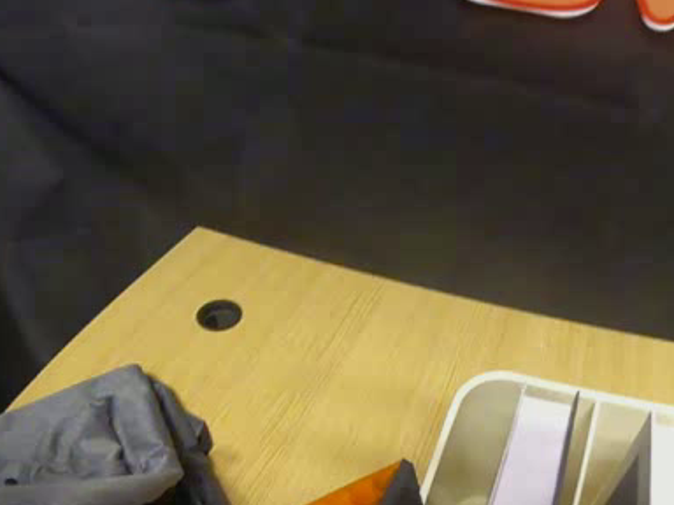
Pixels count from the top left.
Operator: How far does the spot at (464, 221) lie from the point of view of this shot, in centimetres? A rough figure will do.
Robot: About 56 cm from the camera.
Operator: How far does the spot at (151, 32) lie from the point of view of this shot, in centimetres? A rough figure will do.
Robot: About 57 cm from the camera.
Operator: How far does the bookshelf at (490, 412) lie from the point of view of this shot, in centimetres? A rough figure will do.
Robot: About 32 cm from the camera.
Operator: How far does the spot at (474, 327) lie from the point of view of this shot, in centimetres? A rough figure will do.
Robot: About 59 cm from the camera.
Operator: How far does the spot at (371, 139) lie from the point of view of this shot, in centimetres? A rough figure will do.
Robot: About 54 cm from the camera.
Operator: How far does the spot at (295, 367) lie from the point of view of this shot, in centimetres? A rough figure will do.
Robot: About 56 cm from the camera.
